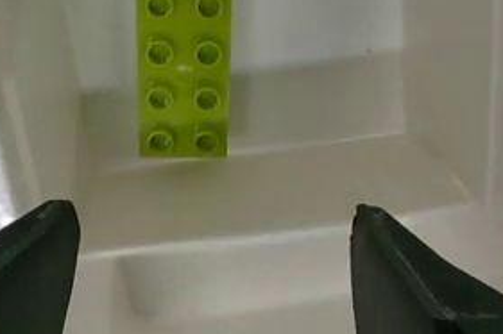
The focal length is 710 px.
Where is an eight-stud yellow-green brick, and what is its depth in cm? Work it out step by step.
Position in the image: (185, 61)
Endpoints: (136, 62), (230, 62)
Size in pixels = 230 - 136 = 94 px
Actual size ≈ 3.1 cm
Distance from the camera = focal length * actual size / size in pixels = 710 * 3.1 / 94 = 23.4 cm
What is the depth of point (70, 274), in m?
0.144
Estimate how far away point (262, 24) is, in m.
0.258
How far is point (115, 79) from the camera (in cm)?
26.3
